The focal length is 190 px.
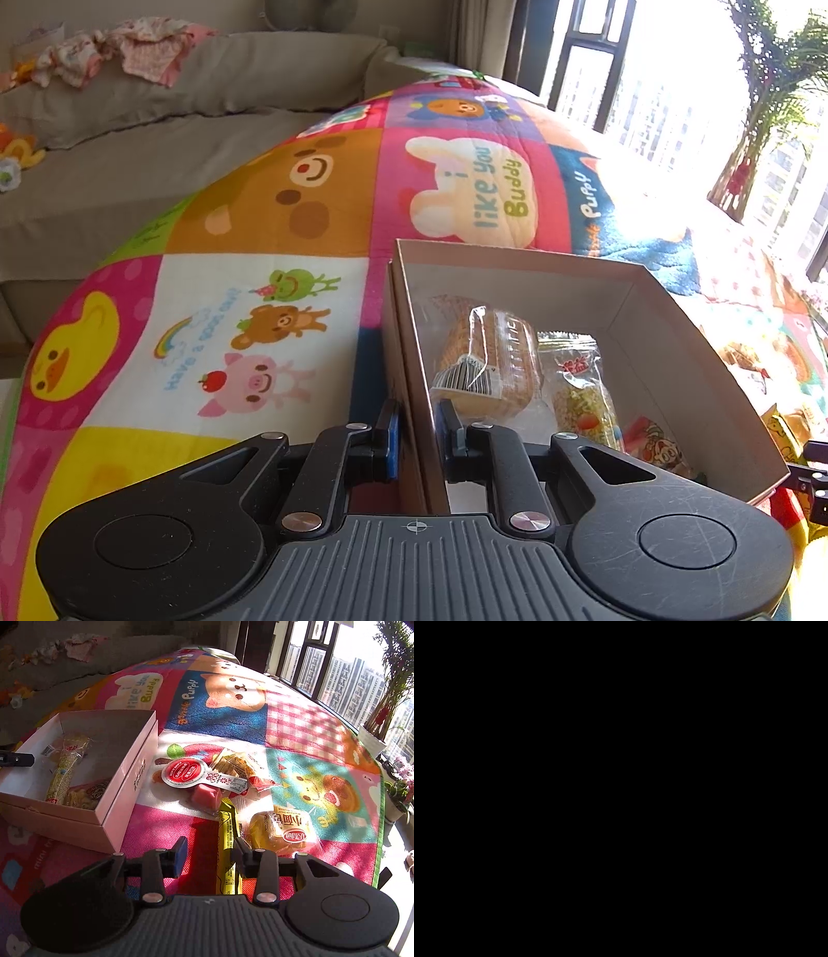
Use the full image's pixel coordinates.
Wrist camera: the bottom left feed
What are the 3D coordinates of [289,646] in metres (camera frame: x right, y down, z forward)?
(1.520, -2.860, 2.638)

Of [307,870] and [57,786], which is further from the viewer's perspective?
[57,786]

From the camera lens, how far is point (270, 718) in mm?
363

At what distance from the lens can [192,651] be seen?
0.545 metres

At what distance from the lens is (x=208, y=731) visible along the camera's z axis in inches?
13.90

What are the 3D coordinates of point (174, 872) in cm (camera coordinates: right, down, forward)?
(-1.8, 3.9, 9.2)

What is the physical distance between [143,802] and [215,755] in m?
0.144

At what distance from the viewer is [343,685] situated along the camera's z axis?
5.712 ft

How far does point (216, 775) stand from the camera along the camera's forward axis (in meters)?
0.236

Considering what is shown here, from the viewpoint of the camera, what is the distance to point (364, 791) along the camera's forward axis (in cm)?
29.5

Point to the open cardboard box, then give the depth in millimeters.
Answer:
(129, 765), 188 millimeters

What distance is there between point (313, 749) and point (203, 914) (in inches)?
15.68

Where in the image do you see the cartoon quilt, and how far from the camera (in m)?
[297,729], 0.362 m

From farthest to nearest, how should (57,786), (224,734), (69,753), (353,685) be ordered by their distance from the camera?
(353,685), (224,734), (69,753), (57,786)

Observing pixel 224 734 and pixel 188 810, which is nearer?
pixel 188 810

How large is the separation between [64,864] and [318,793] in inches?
14.50

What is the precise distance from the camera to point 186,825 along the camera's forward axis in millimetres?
211

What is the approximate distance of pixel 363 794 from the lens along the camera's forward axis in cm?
29.0

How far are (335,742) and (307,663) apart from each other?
10.335ft

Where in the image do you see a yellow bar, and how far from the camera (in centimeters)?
(227, 835), 15.3 centimeters
